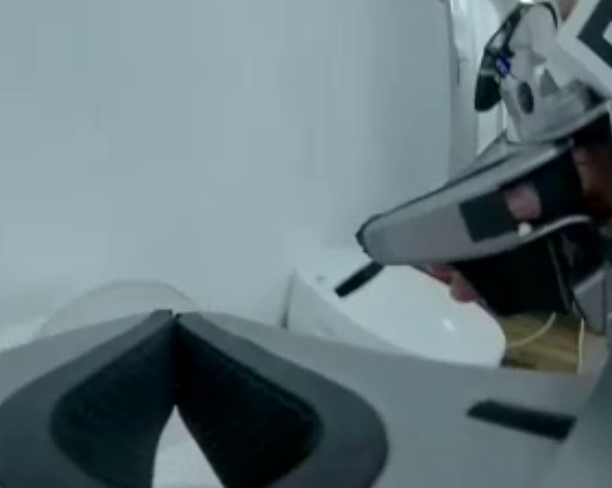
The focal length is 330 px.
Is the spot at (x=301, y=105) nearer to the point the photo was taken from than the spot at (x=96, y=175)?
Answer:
no
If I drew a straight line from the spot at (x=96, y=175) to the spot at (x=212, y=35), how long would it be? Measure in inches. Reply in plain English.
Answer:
About 18.4 inches.
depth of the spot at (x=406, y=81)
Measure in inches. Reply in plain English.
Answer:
Depth: 65.5 inches.
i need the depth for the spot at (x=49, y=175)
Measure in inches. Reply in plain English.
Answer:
The camera is 19.1 inches from the spot at (x=49, y=175).
